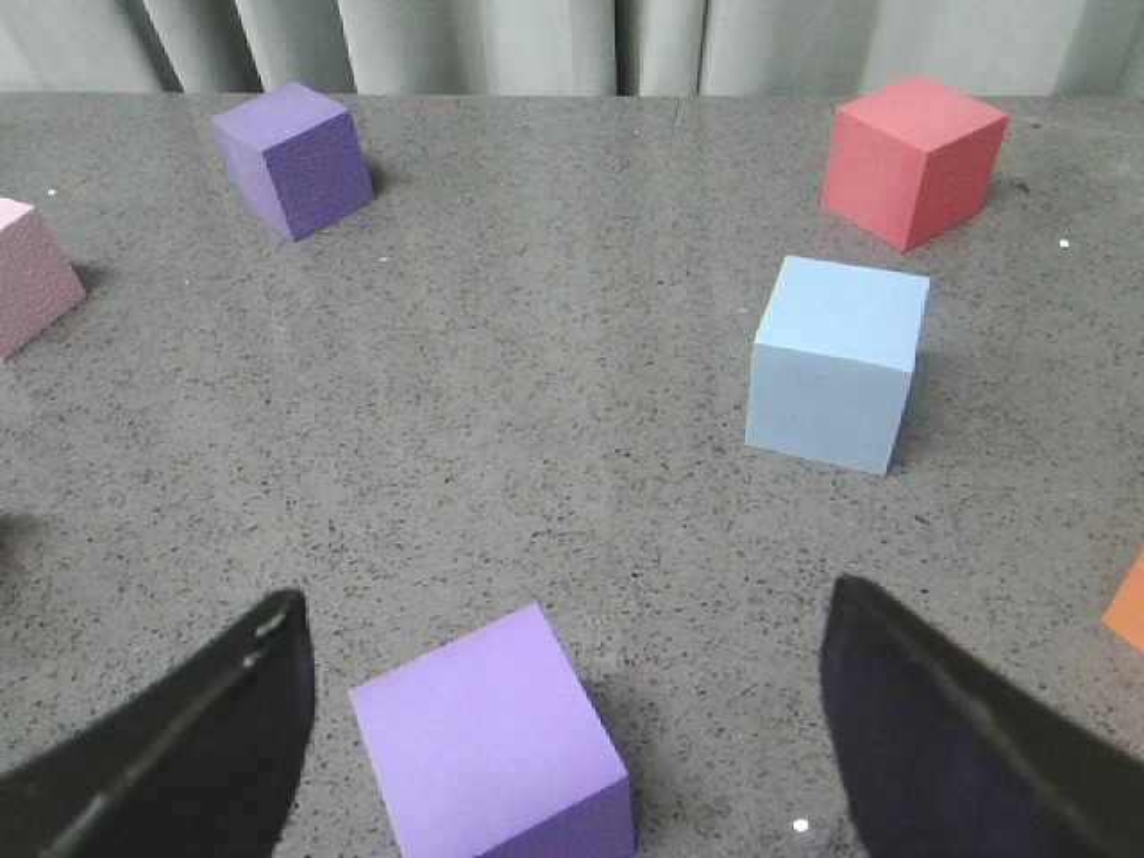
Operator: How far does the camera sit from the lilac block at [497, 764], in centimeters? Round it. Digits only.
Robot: 24
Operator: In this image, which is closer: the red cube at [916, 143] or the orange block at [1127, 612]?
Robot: orange block
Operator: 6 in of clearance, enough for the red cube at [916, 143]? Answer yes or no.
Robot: Yes
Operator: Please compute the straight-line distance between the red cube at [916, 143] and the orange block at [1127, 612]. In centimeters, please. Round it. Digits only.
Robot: 24
